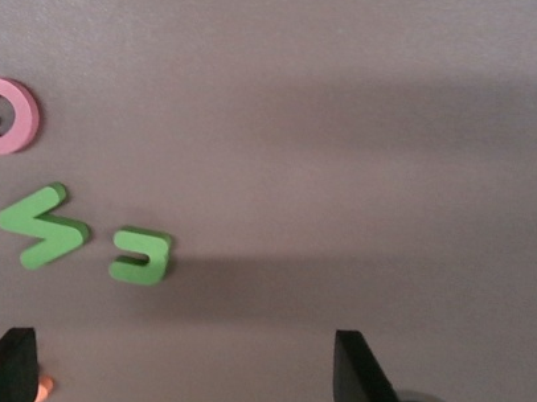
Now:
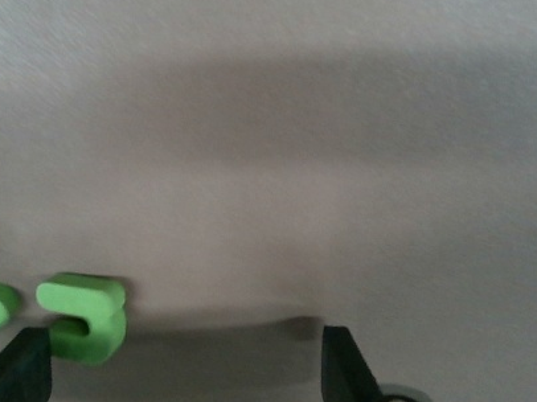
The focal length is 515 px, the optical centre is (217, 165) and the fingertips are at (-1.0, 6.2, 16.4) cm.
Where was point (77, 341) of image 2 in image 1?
[138, 269]
